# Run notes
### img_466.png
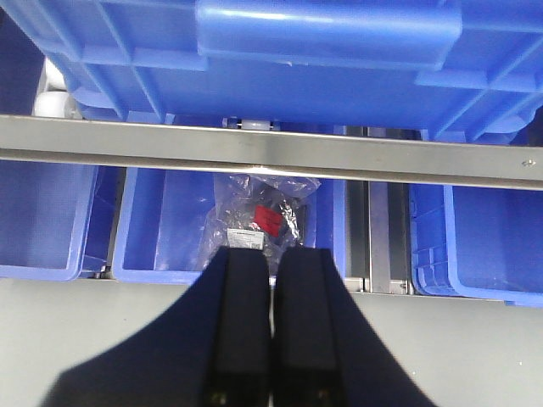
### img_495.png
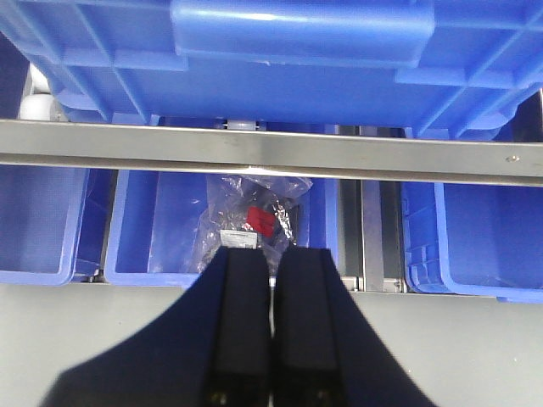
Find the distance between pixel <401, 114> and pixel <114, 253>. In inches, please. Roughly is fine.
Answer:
Approximately 20 inches
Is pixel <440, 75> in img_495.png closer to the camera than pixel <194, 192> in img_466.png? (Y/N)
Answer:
Y
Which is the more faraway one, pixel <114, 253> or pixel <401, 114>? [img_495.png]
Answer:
Pixel <114, 253>
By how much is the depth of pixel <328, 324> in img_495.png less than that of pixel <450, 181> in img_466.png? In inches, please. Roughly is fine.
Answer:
10 inches
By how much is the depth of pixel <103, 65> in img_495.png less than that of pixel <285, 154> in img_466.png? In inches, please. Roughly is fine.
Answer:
3 inches
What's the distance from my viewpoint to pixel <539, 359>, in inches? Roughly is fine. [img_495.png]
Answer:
Approximately 35 inches
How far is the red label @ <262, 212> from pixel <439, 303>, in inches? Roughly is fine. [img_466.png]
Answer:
Approximately 17 inches
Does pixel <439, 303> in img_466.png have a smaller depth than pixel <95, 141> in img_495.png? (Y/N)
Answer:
N
